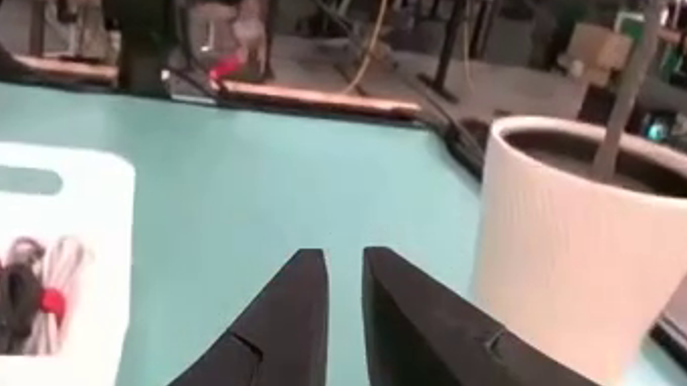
The estimated depth of the spot at (534, 47) from the camera is 504.2cm.
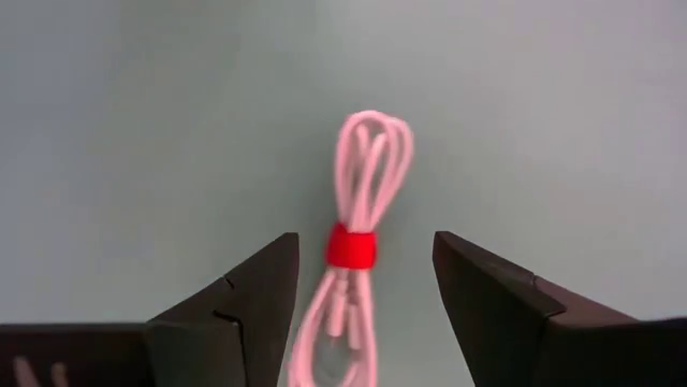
The estimated depth of the spot at (376, 40) from the camera is 17.7cm.
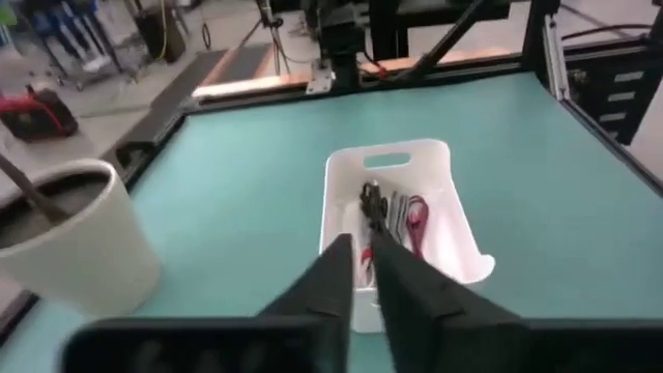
The estimated depth of the spot at (435, 231) from the camera is 38.5cm.
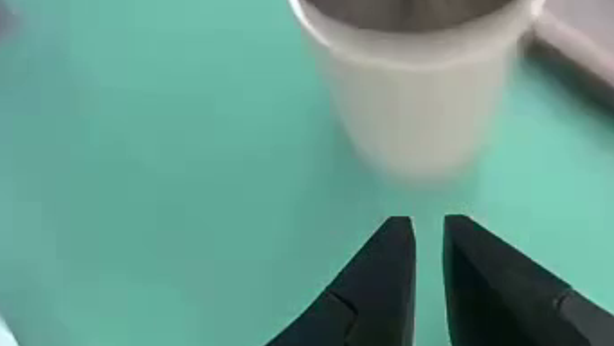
The estimated depth of the spot at (9, 56) from the camera is 46.8cm.
